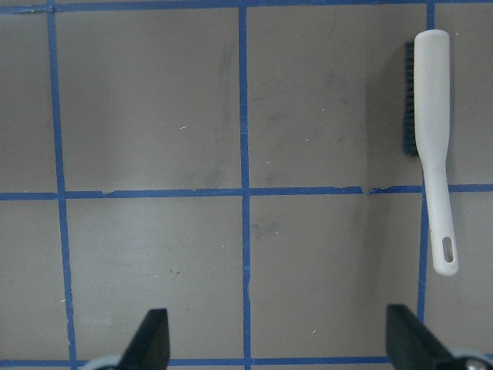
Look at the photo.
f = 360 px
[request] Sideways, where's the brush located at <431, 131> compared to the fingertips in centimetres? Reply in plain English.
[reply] The TCP must translate sideways to align with the brush located at <431, 131>, by 19.5 cm right.
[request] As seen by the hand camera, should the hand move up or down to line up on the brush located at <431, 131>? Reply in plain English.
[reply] In my own camera frame, to point at the brush located at <431, 131> I have to go up.
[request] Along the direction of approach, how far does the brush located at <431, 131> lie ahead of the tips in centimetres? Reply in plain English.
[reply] The gripper's remaining advance to be level with the brush located at <431, 131> is 25.9 cm.
